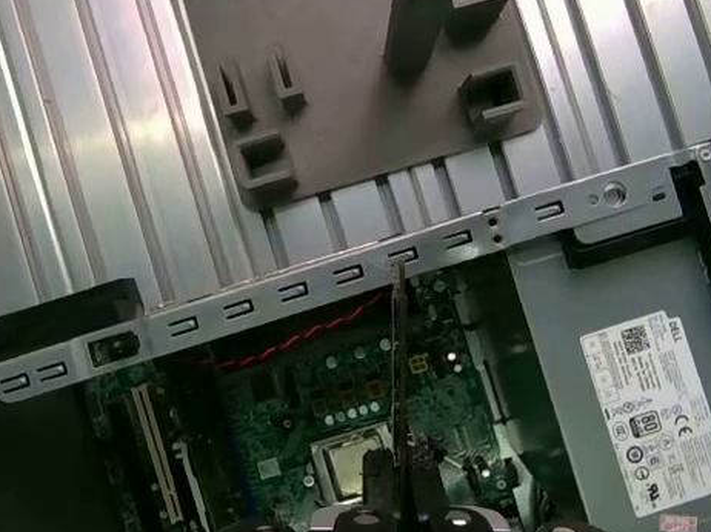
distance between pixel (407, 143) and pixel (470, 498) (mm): 232
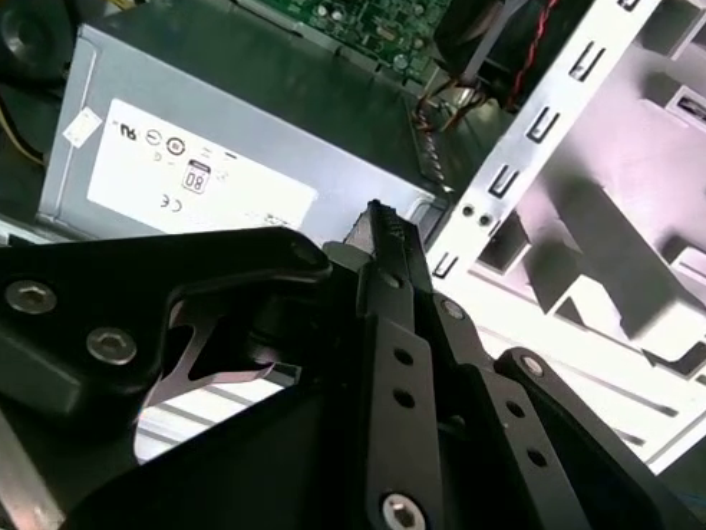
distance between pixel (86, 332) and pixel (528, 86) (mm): 161
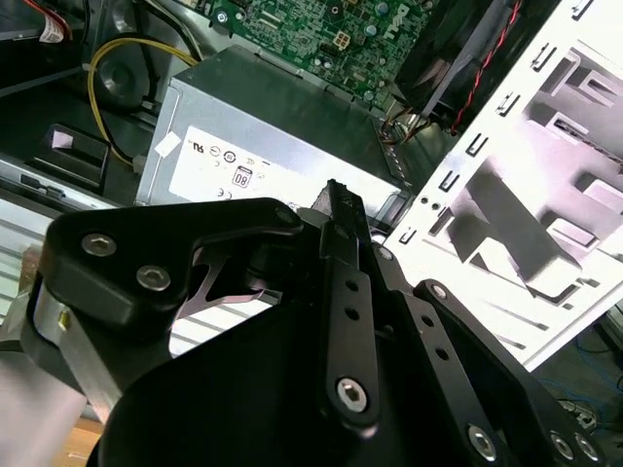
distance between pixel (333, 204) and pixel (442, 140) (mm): 134
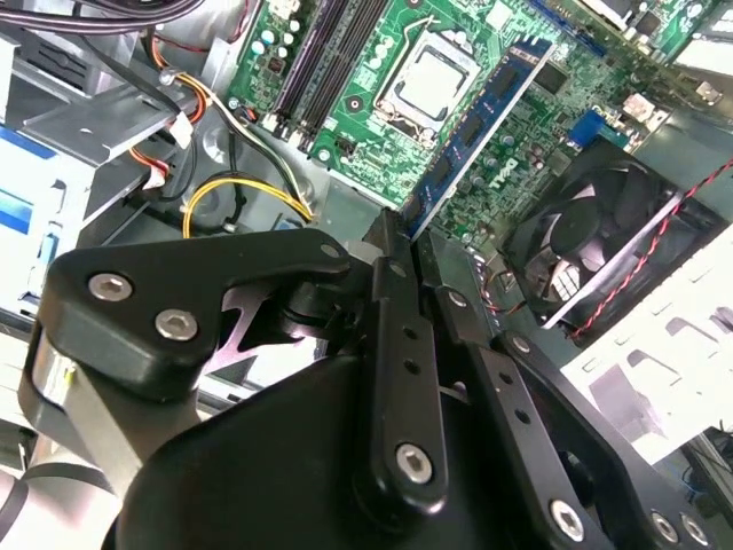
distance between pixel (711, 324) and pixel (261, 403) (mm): 485
